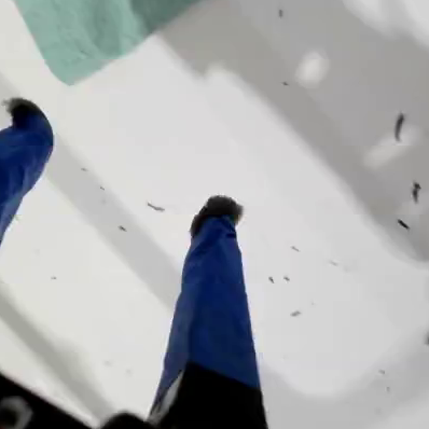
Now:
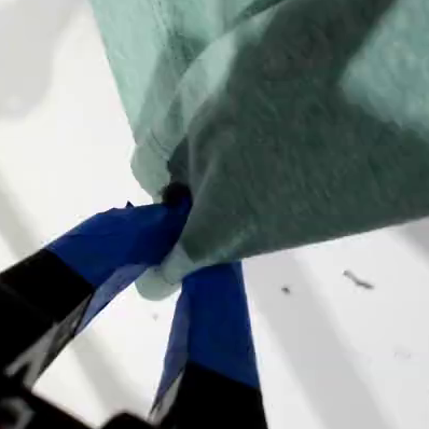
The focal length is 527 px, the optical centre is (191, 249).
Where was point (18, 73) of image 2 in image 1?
out of view
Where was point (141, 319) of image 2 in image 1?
[38, 273]
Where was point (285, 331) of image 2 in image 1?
[121, 241]
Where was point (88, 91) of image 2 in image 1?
out of view
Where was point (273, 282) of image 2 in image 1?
[100, 207]
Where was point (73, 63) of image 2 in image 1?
out of view
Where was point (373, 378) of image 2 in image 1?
[179, 253]
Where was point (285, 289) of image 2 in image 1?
[109, 209]
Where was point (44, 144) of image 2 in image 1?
out of view
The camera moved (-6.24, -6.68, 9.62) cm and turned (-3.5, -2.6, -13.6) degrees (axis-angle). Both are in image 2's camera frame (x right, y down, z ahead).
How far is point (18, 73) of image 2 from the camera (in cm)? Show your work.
Match in image 1: out of view, so can't triangulate
Depth ~ 23.2 cm
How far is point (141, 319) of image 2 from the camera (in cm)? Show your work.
Match in image 1: (38, 273)
Lens distortion: small
Corrected for the turn = (38, 273) rotated by (3.5, 2.6, 13.6) degrees = (66, 208)
Parallax in y = 208 - 319 = -111 px
Pixels from centre = 208 - 249 = -41 px
Depth = (focal length * move down - pixels from centre * move ahead) / parallax = (527 * (-6.68) - (-41) * 9.62) / (-111) = (-3520.36 - (-394.42)) / (-111) = -3125.94 / (-111) = 28.2 cm
